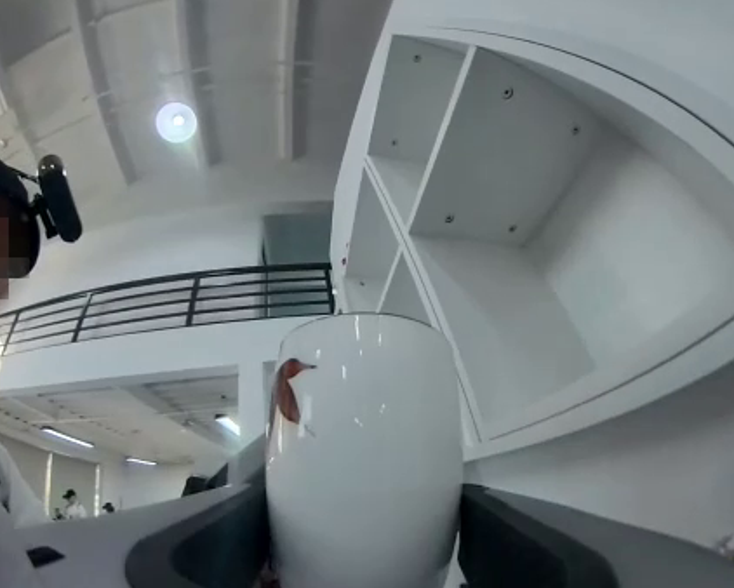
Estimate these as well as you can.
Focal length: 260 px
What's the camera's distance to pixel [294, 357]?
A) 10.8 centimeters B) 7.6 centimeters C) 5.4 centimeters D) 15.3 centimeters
B

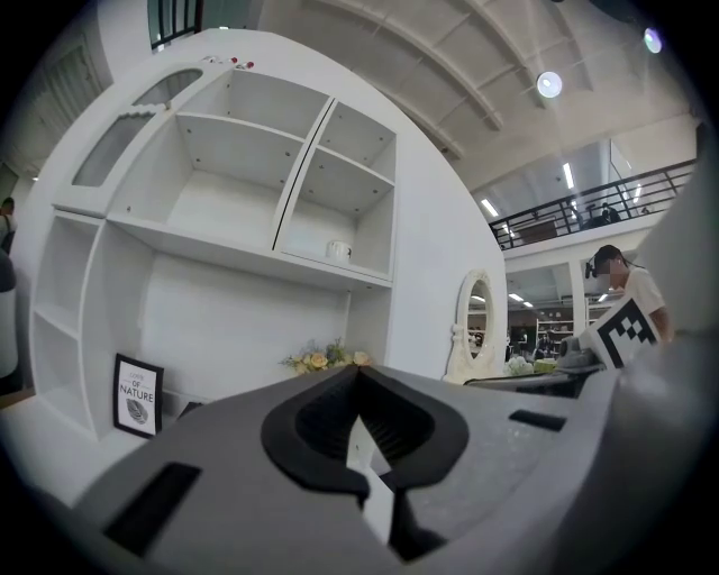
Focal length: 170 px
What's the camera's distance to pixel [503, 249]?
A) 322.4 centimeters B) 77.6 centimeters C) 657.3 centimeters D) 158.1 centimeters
A

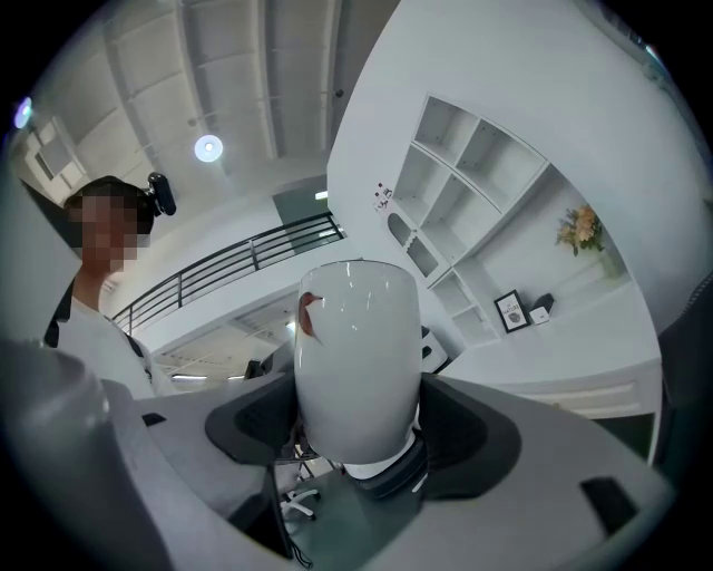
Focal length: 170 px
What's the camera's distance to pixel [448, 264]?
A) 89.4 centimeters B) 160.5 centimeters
A

